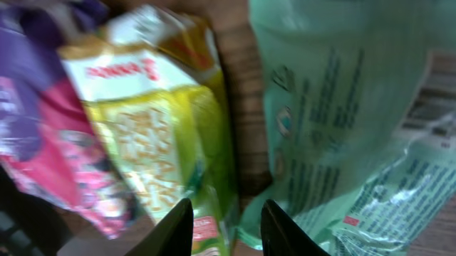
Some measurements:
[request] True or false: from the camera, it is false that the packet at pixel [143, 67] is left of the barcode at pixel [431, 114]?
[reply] false
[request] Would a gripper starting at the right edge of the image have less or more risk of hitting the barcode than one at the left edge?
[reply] more
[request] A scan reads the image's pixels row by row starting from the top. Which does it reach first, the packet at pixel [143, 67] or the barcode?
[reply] the packet
